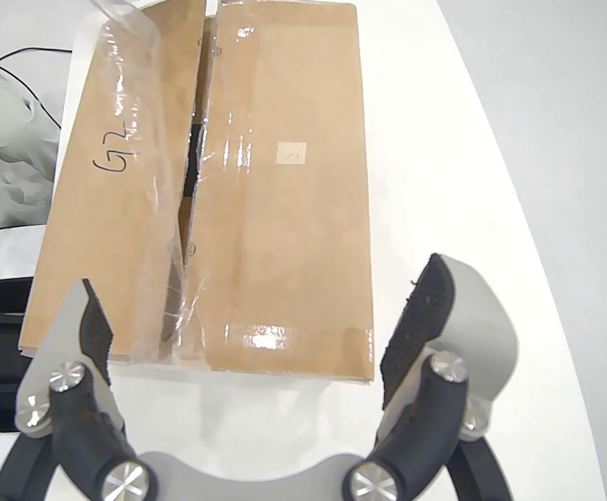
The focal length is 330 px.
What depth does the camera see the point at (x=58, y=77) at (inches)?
46.6 inches
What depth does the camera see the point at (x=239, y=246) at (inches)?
8.3 inches
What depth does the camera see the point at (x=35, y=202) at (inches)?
30.7 inches
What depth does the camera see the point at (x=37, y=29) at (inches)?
49.8 inches
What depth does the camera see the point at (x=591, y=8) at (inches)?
54.3 inches
